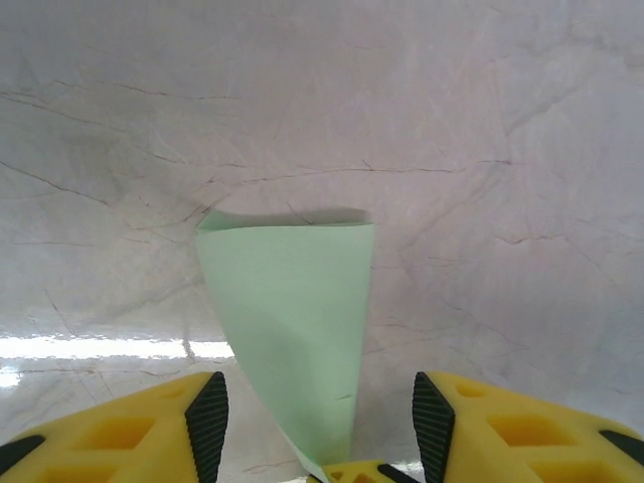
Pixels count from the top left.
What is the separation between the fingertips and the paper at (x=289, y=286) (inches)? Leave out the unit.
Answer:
4
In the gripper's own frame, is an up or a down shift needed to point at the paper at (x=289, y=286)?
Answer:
down
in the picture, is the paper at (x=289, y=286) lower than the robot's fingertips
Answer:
no
